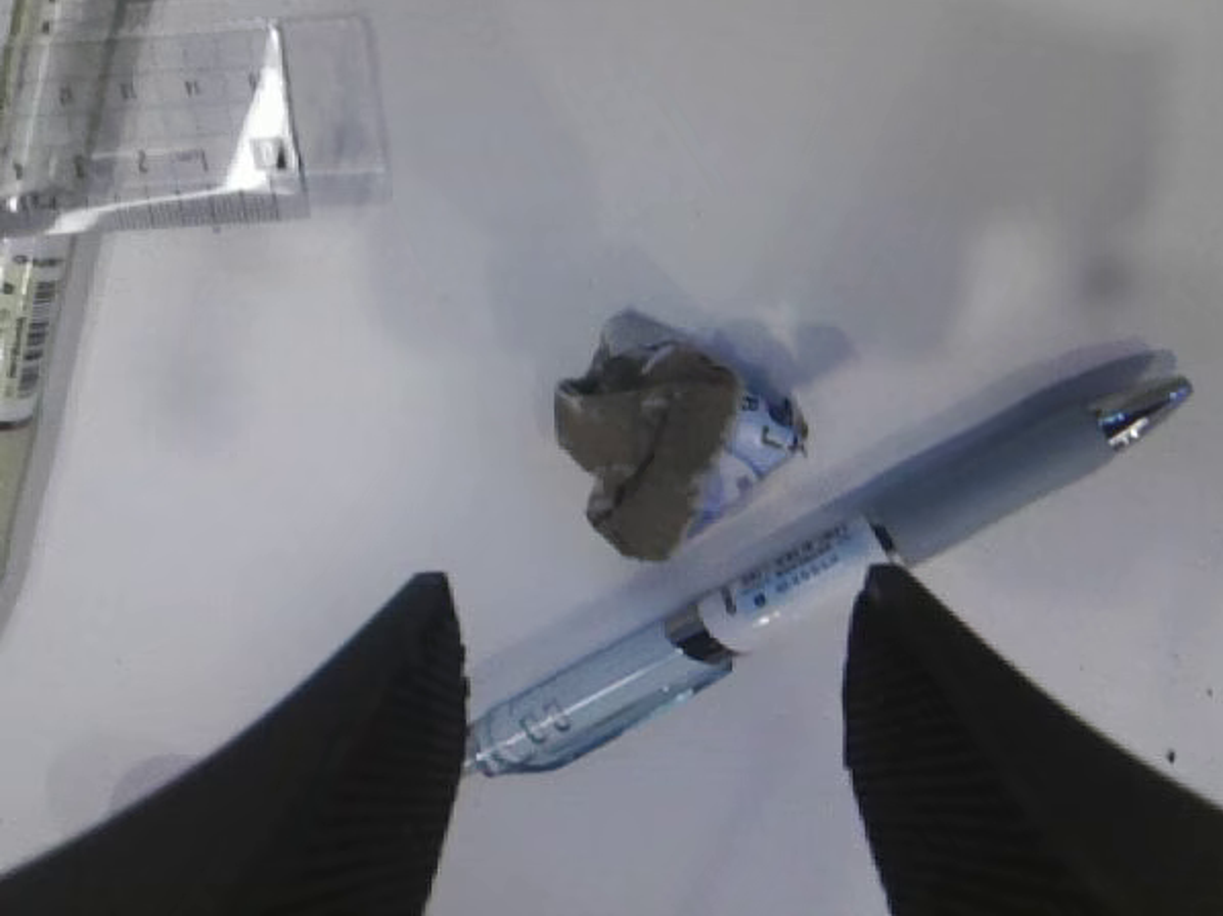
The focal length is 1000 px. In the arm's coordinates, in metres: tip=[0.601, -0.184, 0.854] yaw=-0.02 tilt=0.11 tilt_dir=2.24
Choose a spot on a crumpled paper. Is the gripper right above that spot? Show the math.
Crumpled paper: at (659, 444)
Spot straight below the gripper: (660, 476)
Error right in the image ≈ 0.000 m
Error up in the image ≈ 0.006 m
Image right, in the arm's axes = (cos(yaw), sin(yaw)) = (cos(-0.02), sin(-0.02)) = (1.000, -0.020)
Image up, in the arm's axes = (-sin(yaw), cos(yaw)) = (0.020, 1.000)
Move = error right × image right + error up × image up = 0.000 × (1.000, -0.020) + 0.006 × (0.020, 1.000) = (0.000, 0.006) m
New position = tip + move = (0.601, -0.184) + (0.000, 0.006) = (0.601, -0.178) m
Distance to move = √(0.000² + 0.006²) = 0.006 m
Lined up (within 0.02 m)? 0.006 < 0.02, so yes
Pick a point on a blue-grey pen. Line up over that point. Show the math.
Blue-grey pen: at (821, 563)
Spot straight below the gripper: (660, 476)
Error right in the image ≈ 0.027 m
Error up in the image ≈ -0.020 m
Image right, in the arm's axes = (cos(yaw), sin(yaw)) = (cos(-0.02), sin(-0.02)) = (1.000, -0.020)
Image up, in the arm's axes = (-sin(yaw), cos(yaw)) = (0.020, 1.000)
Move = error right × image right + error up × image up = 0.027 × (1.000, -0.020) + (-0.020) × (0.020, 1.000) = (0.027, -0.021) m
New position = tip + move = (0.601, -0.184) + (0.027, -0.021) = (0.628, -0.205) m
Distance to move = √(0.027² + (-0.021)²) = 0.034 m
Lined up before the move (within 0.02 m)? 0.034 ≥ 0.02, so no
